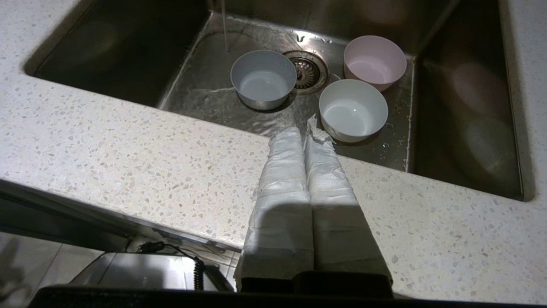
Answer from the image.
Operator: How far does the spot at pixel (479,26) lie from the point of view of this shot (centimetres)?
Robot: 39.4
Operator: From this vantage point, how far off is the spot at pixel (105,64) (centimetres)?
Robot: 37.2
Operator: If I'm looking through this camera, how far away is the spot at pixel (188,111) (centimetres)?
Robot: 51.9
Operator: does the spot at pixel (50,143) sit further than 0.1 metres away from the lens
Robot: Yep.
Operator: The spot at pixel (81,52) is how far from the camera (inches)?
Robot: 13.1
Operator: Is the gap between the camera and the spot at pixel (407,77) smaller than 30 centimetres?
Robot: Nope.
